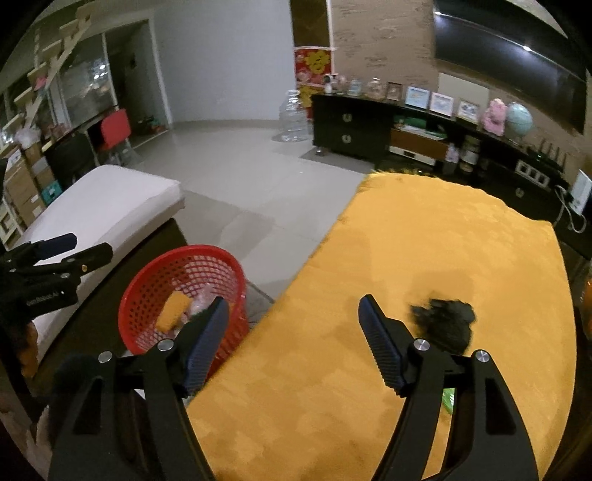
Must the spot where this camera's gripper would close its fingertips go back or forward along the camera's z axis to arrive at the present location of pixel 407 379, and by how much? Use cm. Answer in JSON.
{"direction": "back", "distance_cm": 7.0}

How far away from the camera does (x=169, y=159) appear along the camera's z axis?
73.60 inches

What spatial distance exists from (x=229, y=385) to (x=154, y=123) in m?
4.481

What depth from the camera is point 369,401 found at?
0.615 feet

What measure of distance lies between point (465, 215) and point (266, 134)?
1.946m

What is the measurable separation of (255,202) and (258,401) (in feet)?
3.433

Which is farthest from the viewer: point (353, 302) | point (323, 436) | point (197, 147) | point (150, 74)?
point (150, 74)

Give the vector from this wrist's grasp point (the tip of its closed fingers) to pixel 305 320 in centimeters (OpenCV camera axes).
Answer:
(1.2, 5.7, 13.6)

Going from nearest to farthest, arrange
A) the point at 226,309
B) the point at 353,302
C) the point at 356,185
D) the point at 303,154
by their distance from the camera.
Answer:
the point at 226,309 → the point at 353,302 → the point at 356,185 → the point at 303,154

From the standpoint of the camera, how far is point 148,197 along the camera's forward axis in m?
0.479

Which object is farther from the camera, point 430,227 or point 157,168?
point 157,168

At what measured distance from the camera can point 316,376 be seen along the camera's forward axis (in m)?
0.215

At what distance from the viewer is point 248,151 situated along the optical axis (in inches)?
66.70

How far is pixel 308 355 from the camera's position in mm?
234

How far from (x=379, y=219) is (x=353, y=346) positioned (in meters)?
0.237

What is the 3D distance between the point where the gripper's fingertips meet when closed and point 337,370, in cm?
14.2

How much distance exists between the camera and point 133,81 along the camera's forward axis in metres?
2.707

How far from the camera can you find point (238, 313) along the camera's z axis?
0.259 metres

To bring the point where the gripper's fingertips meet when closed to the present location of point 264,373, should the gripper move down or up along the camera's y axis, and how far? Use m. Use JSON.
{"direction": "down", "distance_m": 0.106}

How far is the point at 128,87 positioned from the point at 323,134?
15.243 ft

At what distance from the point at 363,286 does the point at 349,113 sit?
1.236 metres

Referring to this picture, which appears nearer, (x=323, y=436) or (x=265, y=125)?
(x=323, y=436)

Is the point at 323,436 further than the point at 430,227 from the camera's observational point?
No

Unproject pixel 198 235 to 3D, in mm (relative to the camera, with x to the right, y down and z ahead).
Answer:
(-455, -35, 1012)

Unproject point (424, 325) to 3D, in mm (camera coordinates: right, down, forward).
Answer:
(153, 97, 225)

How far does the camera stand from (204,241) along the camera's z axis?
3.197 feet

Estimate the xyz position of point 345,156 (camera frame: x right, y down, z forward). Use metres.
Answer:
(0.352, -0.606, 1.488)
